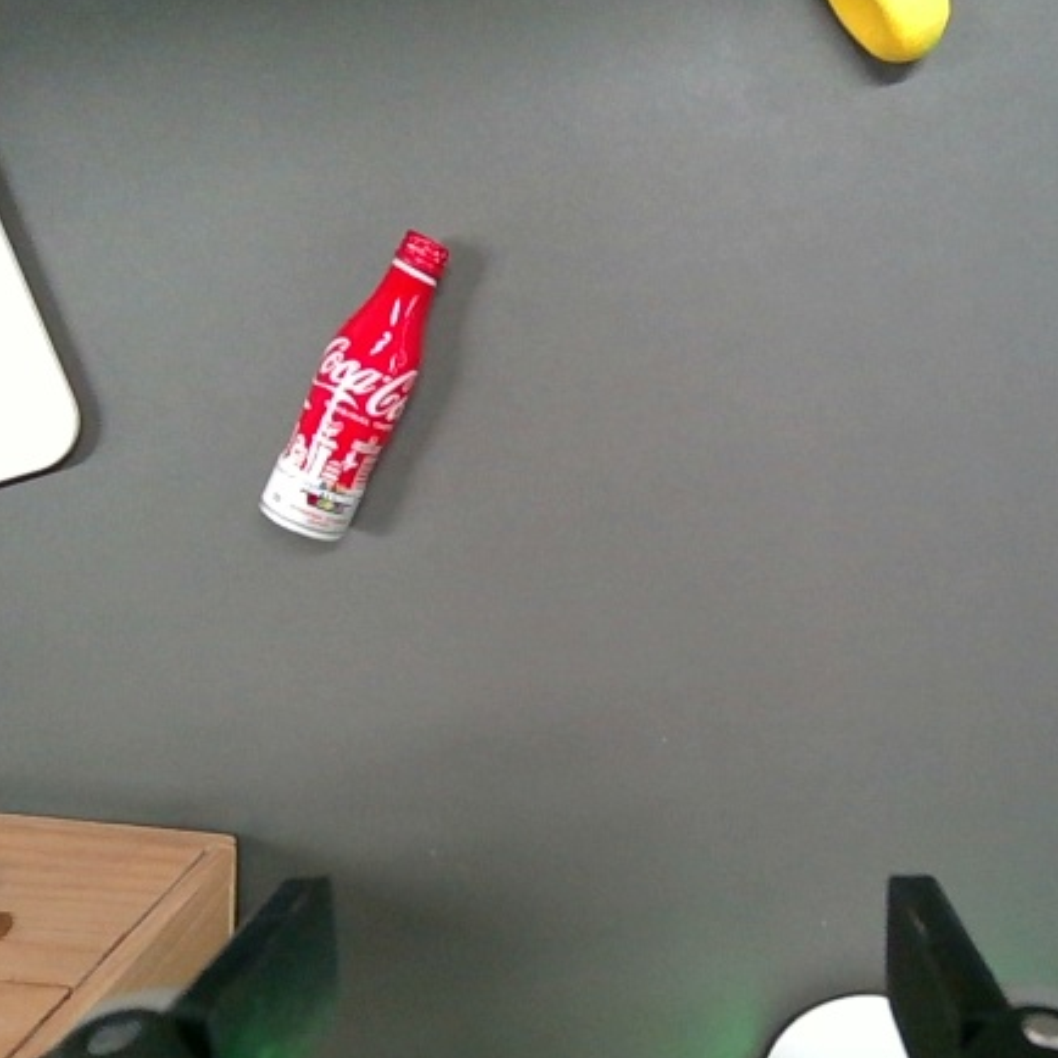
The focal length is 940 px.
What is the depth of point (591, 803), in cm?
65.3
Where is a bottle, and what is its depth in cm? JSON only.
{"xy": [369, 369], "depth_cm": 55.5}
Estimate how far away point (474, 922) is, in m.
0.665
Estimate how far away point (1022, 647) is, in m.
0.647
